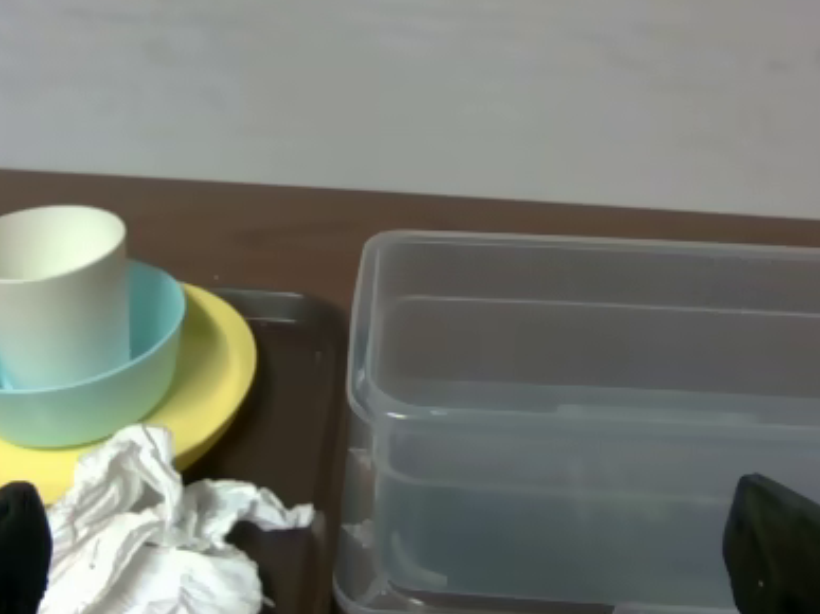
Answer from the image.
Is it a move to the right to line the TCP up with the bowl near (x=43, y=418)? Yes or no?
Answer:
No.
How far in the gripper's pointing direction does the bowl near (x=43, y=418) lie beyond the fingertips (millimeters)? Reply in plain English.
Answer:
The remaining forward travel before the fingers are even with the bowl near (x=43, y=418) is 176 mm.
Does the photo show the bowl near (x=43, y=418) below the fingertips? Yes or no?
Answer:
No.
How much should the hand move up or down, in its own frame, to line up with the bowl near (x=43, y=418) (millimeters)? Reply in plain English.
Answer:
The gripper's vertical error to the bowl near (x=43, y=418), expressed in its own frame, is 105 mm down.
